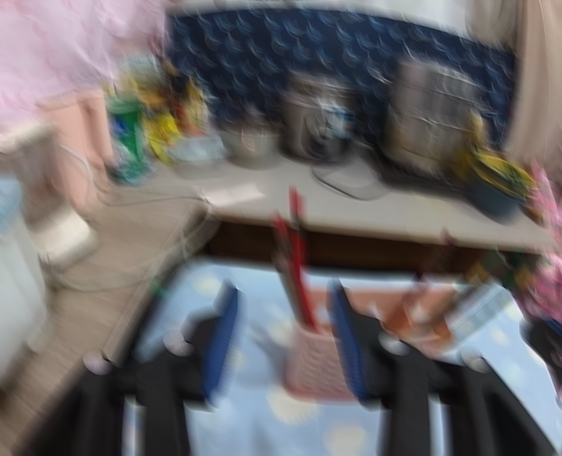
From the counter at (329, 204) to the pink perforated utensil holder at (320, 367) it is 434 mm.
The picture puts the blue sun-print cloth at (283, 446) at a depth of 252 mm.
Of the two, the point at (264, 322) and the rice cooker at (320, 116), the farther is the rice cooker at (320, 116).
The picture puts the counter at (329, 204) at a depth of 645 mm.
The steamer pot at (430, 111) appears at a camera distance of 627 mm.
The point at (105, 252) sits 408 mm from the camera.
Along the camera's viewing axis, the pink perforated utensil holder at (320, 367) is 267 mm out.
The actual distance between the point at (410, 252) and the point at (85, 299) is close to 767 mm.
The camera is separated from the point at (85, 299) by 323 mm.
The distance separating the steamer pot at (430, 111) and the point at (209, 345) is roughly 770 mm.
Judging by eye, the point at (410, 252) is 737 mm from the camera.
